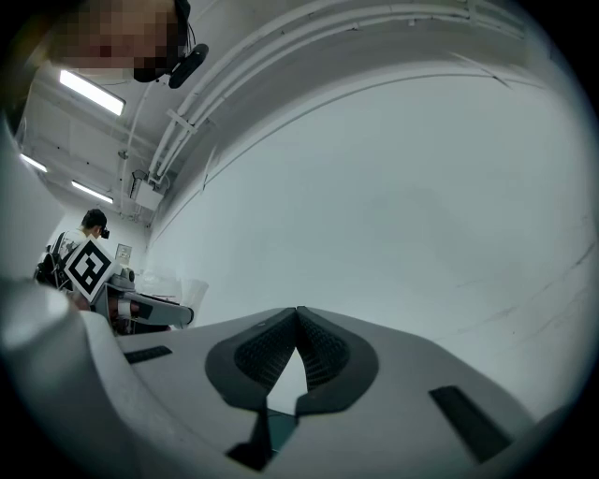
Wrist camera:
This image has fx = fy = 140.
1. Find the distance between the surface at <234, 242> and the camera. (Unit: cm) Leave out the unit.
66
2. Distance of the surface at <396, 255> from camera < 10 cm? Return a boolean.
False
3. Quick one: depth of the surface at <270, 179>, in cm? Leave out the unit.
66
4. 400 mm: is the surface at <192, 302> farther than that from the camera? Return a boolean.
True
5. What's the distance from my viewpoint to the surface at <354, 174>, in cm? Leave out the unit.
44
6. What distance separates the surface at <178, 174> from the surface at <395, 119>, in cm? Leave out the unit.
372
